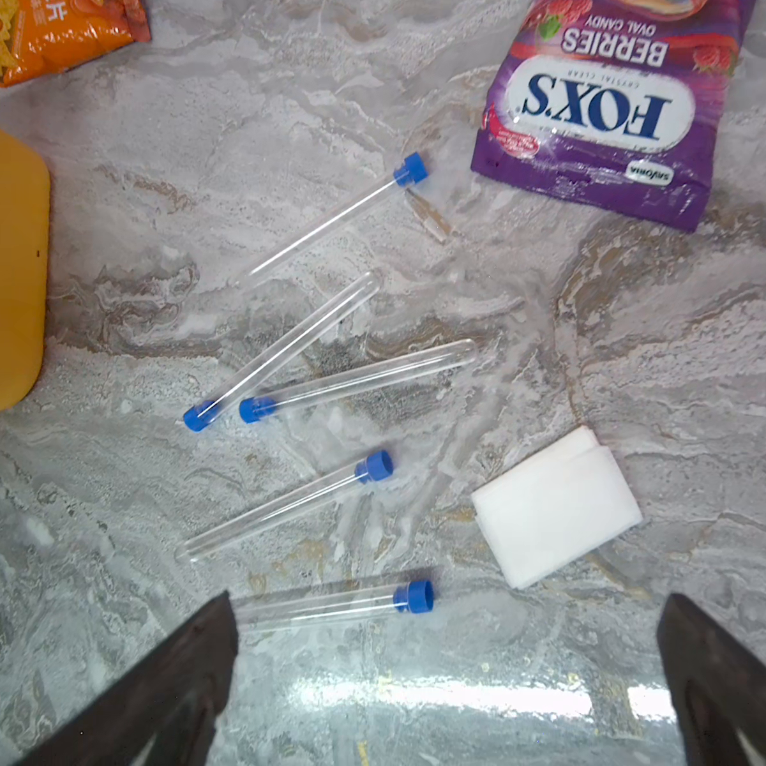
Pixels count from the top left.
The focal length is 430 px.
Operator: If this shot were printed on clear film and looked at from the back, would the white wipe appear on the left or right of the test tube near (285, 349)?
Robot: left
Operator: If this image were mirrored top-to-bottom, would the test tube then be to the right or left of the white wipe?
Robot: left
